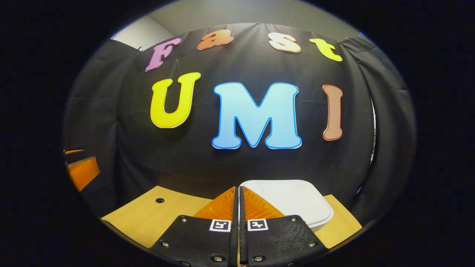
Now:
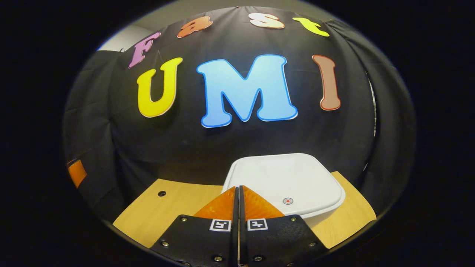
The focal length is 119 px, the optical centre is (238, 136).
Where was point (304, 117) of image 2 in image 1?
[307, 146]
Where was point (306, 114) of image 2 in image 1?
[309, 144]
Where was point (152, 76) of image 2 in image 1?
[168, 86]
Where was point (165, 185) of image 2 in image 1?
[164, 193]
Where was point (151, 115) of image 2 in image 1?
[162, 126]
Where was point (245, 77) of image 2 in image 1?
[258, 104]
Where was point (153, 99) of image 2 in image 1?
[166, 110]
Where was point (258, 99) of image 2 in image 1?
[268, 128]
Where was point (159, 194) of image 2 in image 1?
[156, 200]
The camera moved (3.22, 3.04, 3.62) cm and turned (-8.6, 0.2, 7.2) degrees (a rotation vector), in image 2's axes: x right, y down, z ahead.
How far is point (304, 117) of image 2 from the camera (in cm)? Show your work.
In image 1: (307, 146)
Lens distortion: too large to triangulate
Estimated depth: about 43.7 cm
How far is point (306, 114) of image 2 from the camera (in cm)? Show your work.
In image 1: (309, 144)
Lens distortion: too large to triangulate
Estimated depth: about 43.3 cm
